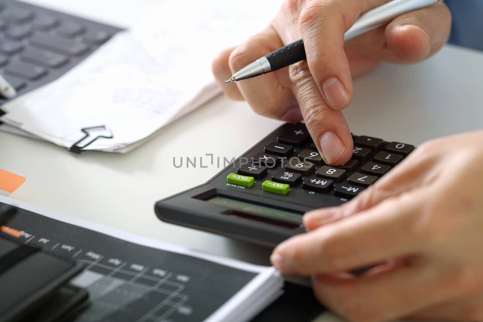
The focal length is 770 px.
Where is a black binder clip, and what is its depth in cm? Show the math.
Pixel: (89, 136)
Edges: (68, 149), (108, 127)
Span in the image = sqrt((108 - 68)**2 + (149 - 127)**2) = 46 px
True span ~ 2.5 cm
Depth = focal length * true span / span in the image = 770 * 2.5 / 46 = 41.8 cm
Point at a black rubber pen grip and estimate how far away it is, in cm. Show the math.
Pixel: (287, 55)
Edges: (270, 63), (304, 47)
Span in the image = sqrt((304 - 270)**2 + (63 - 47)**2) = 38 px
True span ~ 1.9 cm
Depth = focal length * true span / span in the image = 770 * 1.9 / 38 = 38.5 cm
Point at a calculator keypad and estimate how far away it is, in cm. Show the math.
Pixel: (309, 168)
Edges: (237, 171), (414, 148)
Span in the image = sqrt((414 - 237)**2 + (171 - 148)**2) = 178 px
True span ~ 8.1 cm
Depth = focal length * true span / span in the image = 770 * 8.1 / 178 = 35.0 cm
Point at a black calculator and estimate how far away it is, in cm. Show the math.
Pixel: (279, 186)
Edges: (159, 218), (414, 146)
Span in the image = sqrt((414 - 159)**2 + (218 - 146)**2) = 265 px
True span ~ 11.6 cm
Depth = focal length * true span / span in the image = 770 * 11.6 / 265 = 33.7 cm
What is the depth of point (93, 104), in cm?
45.5
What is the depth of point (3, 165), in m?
0.403
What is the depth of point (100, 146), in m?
0.409
